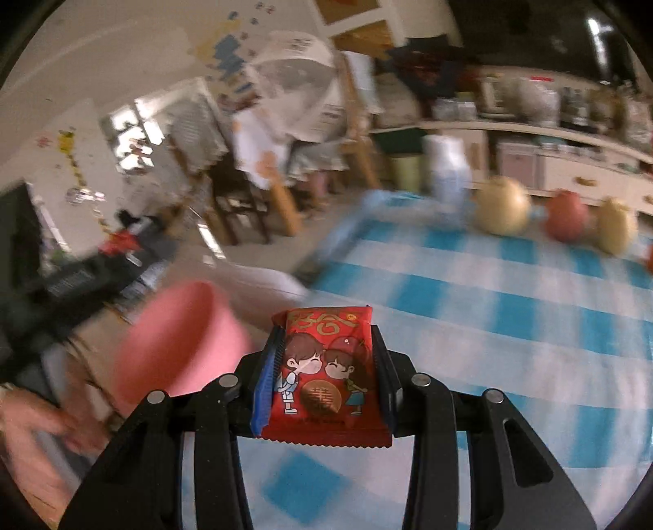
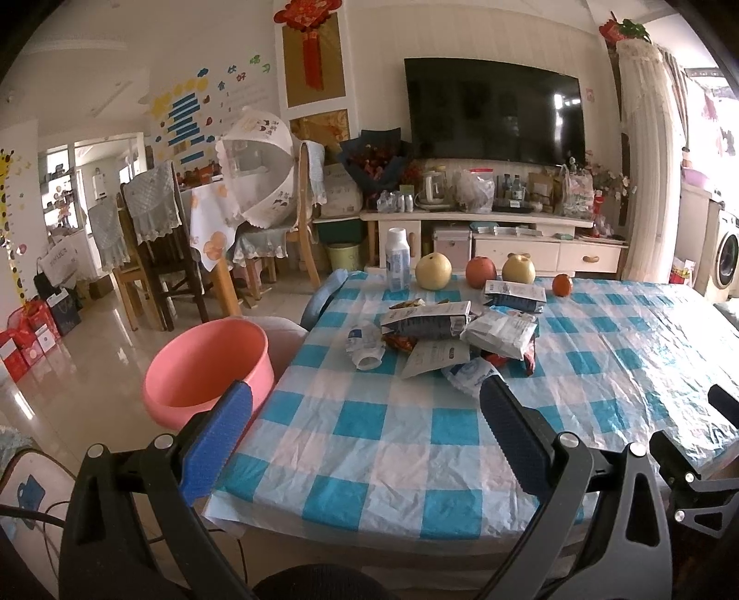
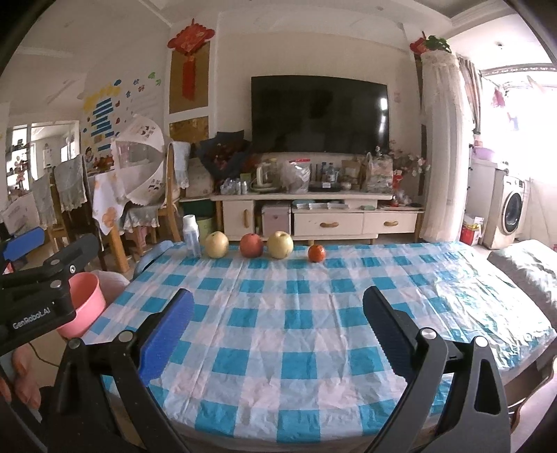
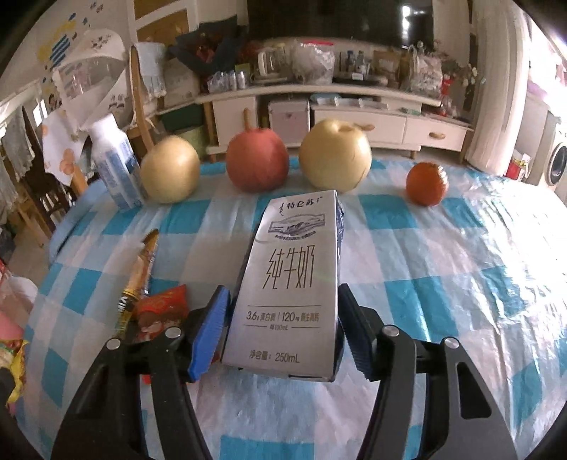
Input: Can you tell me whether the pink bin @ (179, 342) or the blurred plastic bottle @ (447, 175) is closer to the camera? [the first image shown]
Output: The blurred plastic bottle is closer to the camera.
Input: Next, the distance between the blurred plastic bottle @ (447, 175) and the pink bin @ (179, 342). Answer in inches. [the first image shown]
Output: That's roughly 18.4 inches.
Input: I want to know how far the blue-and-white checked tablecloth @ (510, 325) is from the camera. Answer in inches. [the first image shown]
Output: The depth is 7.6 inches.
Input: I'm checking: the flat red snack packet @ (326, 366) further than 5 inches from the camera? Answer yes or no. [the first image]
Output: no
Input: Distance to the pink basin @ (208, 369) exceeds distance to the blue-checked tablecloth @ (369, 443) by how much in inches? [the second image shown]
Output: Approximately 6.4 inches.
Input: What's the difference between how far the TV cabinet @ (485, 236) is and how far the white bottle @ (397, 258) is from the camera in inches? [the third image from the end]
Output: It's 34.6 inches deeper.
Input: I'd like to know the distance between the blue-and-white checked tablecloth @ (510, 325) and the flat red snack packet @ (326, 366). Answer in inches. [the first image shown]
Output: Straight line: 7.9 inches.
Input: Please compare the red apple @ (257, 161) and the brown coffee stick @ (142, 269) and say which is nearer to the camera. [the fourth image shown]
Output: That's the brown coffee stick.
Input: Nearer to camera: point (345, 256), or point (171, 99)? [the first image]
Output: Going with point (345, 256).
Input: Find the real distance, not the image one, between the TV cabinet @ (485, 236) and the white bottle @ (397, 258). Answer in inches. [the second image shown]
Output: It comes to 43.4 inches.
